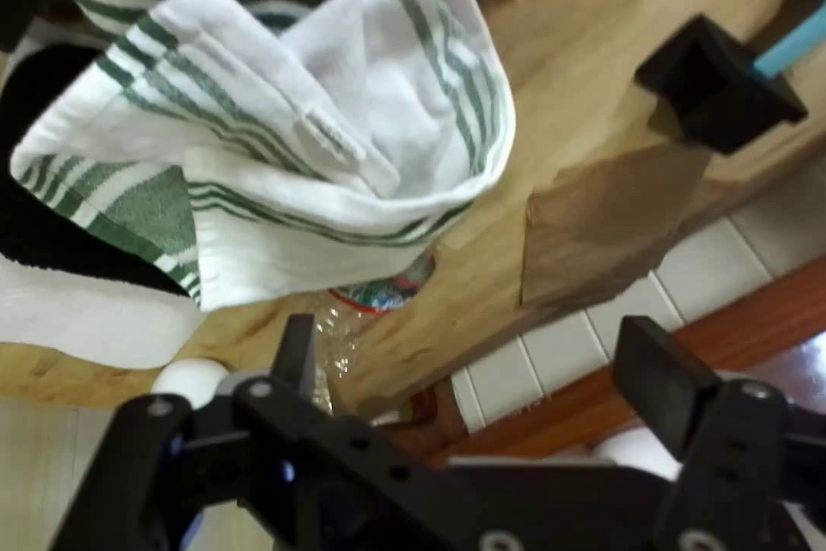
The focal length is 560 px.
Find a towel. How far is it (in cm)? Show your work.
Location: (266, 158)
Edges: (12, 155), (508, 155)
Apparent span = 508 - 12 = 496 px
Physical span ≈ 22.3 cm
Depth = focal length * physical span / apparent span = 560 * 22.3 / 496 = 25.2 cm
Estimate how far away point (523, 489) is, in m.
0.090
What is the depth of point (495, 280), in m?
0.507
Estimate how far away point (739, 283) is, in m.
0.536
